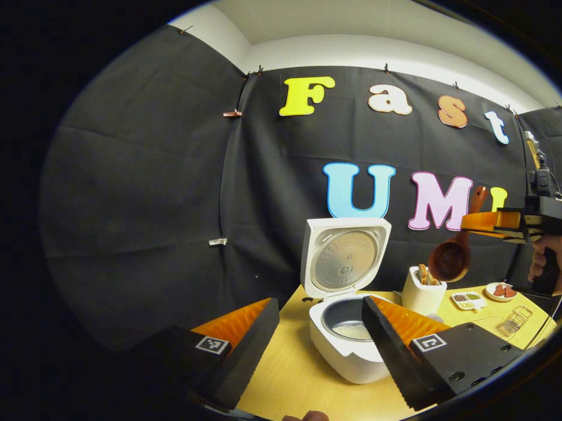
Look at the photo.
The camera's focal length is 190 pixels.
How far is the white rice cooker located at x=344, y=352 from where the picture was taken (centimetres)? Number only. 24.2
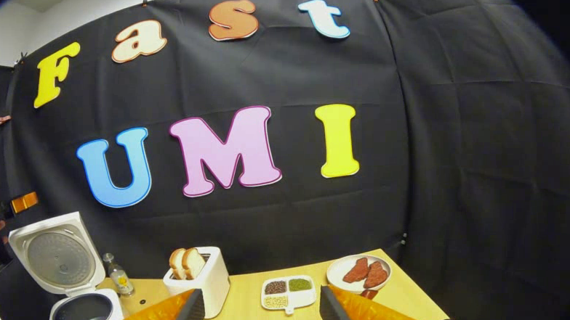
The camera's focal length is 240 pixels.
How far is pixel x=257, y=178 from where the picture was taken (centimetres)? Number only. 80.1
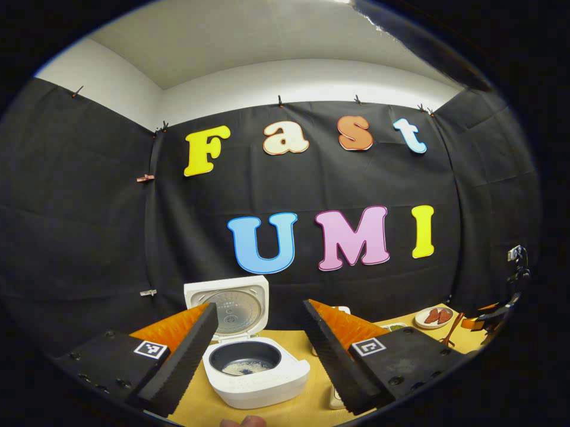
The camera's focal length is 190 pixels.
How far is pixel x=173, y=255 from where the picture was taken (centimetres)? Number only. 86.4
